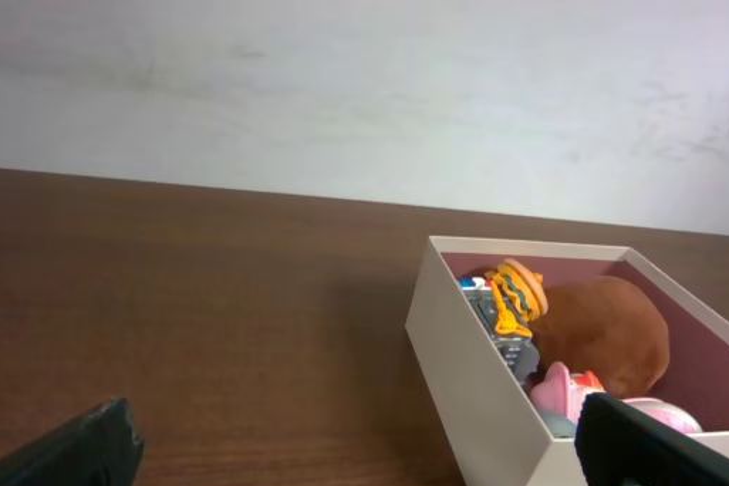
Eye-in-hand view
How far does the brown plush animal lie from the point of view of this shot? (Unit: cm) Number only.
33.3

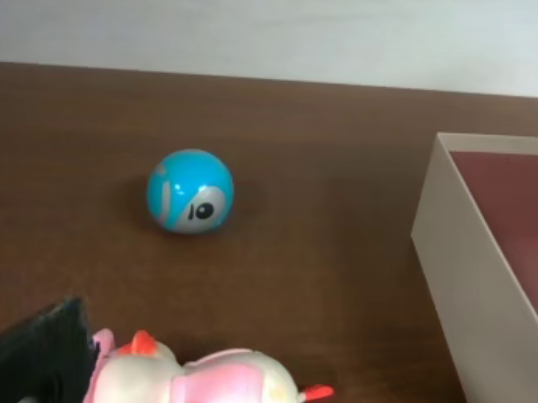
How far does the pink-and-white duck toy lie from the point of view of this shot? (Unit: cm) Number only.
21.0

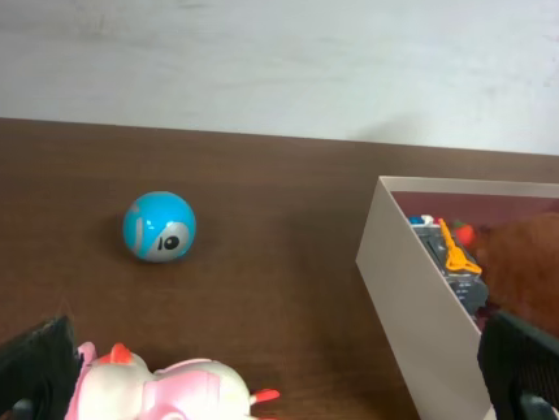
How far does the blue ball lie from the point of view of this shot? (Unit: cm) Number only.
33.2

